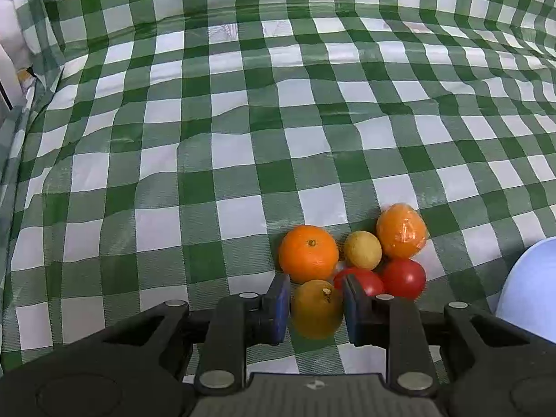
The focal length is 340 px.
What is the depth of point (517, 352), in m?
0.062
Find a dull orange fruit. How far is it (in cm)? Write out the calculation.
Position in the image: (316, 308)
Endpoints: (315, 279), (318, 338)
Apparent span = √((318 - 315)² + (338 - 279)²) = 59 px
True span ≈ 2.5 cm
Depth = focal length · true span / apparent span = 340 · 2.5 / 59 = 14.4 cm
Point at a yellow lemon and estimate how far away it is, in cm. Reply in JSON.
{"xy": [362, 249], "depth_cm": 22.2}
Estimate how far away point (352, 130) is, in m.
0.287
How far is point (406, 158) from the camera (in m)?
0.282
